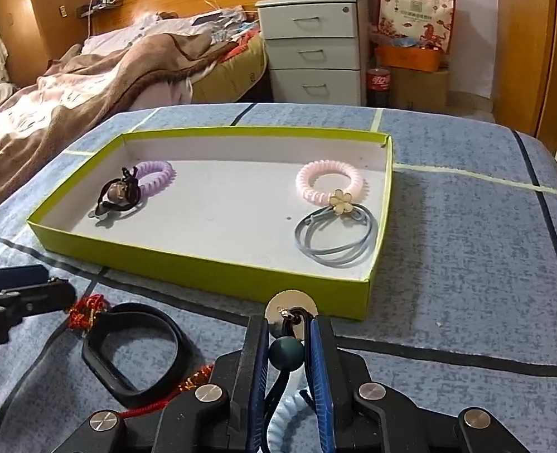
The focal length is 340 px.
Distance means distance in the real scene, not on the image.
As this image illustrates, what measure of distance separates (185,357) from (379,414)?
0.394 ft

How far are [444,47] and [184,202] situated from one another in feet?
4.889

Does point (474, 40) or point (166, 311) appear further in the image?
point (474, 40)

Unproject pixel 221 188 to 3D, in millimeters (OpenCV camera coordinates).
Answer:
(-47, -31, 279)

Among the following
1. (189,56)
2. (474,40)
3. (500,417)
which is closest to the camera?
(500,417)

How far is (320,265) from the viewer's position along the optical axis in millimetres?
203

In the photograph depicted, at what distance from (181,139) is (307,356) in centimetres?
26.9

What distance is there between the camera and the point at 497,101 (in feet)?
4.117

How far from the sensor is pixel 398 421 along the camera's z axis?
2.44 inches

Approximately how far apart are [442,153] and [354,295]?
0.190 m

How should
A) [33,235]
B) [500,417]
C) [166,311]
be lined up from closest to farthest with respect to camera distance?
[500,417] < [166,311] < [33,235]

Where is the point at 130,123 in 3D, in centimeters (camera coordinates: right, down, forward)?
(-21.3, -14.9, 44.7)

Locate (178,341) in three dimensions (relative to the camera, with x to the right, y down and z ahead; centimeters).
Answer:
(-5.0, 5.7, 16.1)

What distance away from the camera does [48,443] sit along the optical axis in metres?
0.128

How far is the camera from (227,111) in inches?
15.91

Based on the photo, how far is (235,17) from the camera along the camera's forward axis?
1407mm

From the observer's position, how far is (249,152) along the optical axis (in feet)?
0.992

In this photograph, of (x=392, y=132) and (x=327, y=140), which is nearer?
(x=327, y=140)

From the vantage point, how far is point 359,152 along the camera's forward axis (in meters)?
0.267

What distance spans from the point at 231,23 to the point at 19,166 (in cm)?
119.6

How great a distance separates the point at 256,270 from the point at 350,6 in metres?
1.226

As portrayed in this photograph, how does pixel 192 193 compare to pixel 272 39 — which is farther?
pixel 272 39

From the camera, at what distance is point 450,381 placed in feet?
0.444
